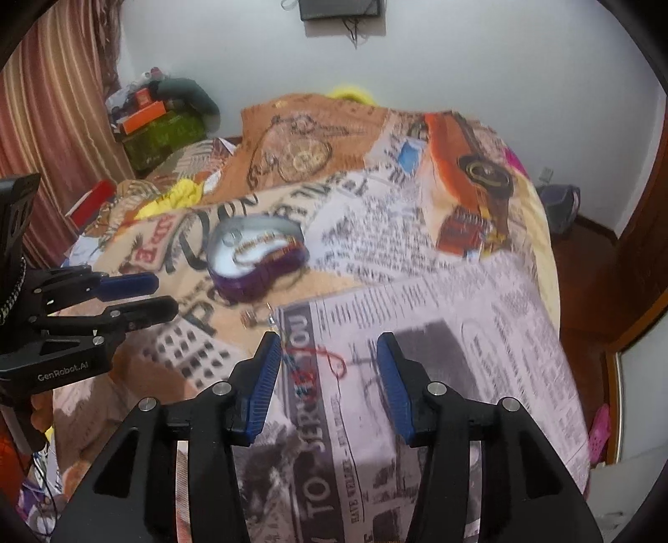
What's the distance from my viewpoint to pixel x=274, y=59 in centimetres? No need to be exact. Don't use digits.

One hundred four centimetres

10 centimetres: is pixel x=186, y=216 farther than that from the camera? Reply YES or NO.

YES

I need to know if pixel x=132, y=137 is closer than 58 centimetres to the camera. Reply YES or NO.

NO

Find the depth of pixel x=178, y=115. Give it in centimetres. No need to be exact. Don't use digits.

One hundred twenty-one centimetres

